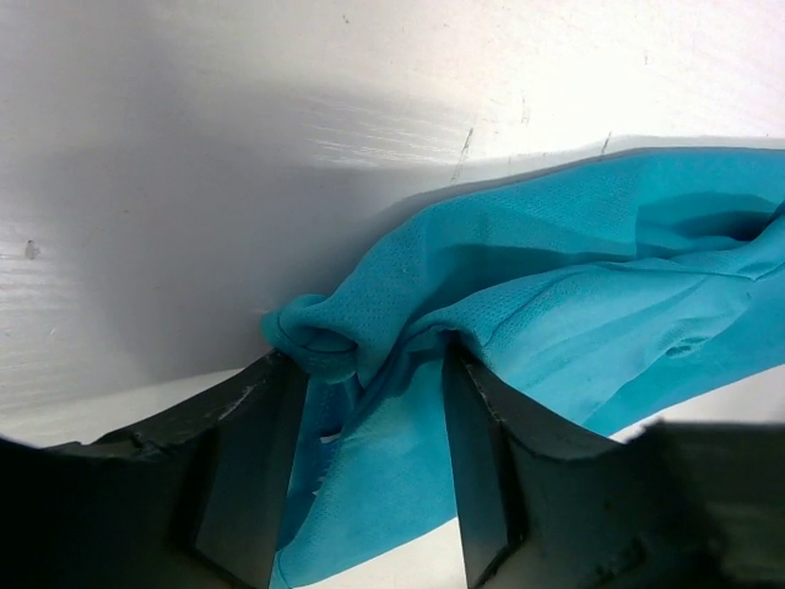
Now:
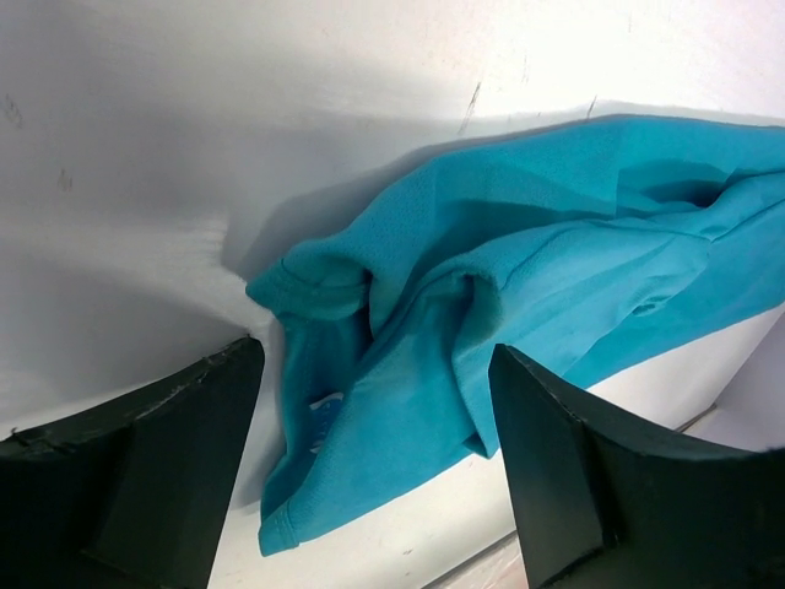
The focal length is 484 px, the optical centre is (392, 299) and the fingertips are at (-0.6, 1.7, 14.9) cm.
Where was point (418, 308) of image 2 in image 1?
[401, 364]
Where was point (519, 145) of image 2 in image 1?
[518, 190]
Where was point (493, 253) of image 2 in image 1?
[475, 307]
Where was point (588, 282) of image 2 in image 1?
[602, 329]
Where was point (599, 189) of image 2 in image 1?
[613, 230]
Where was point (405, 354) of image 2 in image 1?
[394, 409]
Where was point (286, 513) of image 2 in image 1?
[277, 565]
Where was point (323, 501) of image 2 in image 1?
[315, 554]
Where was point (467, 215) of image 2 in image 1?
[466, 259]
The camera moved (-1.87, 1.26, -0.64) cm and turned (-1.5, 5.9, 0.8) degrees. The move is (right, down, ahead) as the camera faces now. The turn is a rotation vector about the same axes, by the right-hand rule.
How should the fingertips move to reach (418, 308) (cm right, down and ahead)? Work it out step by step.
In image 1: (401, 364)
Lens distortion: small
With the camera's turn undone = (401, 364) rotated by (1.5, -5.9, -0.8) degrees = (352, 352)
Shift in x = 352 − 418 = -66 px
Pixels from centre = 352 − 392 = -40 px
Depth = (focal length × move right − pixels from centre × move ahead) / shift = (484 × (-1.87) − (-40) × (-0.64)) / (-66) = (-905.08 − 25.6) / (-66) = -930.68 / (-66) = 14.1 cm
Right of the camera = (x − centre x) × depth / focal length = (418 − 392) × 14.1 / 484 = 0.8 cm
Down from the camera = (y − centre y) × depth / focal length = (308 − 299) × 14.1 / 484 = 0.3 cm
Offset = (right, down, depth) − fingertips = (0.8, 0.3, 14.1) − (-0.6, 1.7, 14.9) = (1.4, -1.4, -0.8) cm
Between the fingers? maybe
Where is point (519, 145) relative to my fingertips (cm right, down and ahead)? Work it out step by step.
In image 1: (518, 190)
Lens distortion: small
With the camera's turn undone = (518, 190) rotated by (1.5, -5.9, -0.8) degrees = (465, 178)
Shift in x = 465 − 519 = -54 px
Pixels from centre = 465 − 392 = 73 px
Depth = (focal length × move right − pixels from centre × move ahead) / shift = (484 × (-1.87) − 73 × (-0.64)) / (-54) = (-905.08 − (-46.72)) / (-54) = -858.36 / (-54) = 15.9 cm
Right of the camera = (x − centre x) × depth / focal length = (519 − 392) × 15.9 / 484 = 4.2 cm
Down from the camera = (y − centre y) × depth / focal length = (145 − 299) × 15.9 / 484 = -5.1 cm
Offset = (right, down, depth) − fingertips = (4.2, -5.1, 15.9) − (-0.6, 1.7, 14.9) = (4.8, -6.8, 1.0) cm
Between the fingers? no
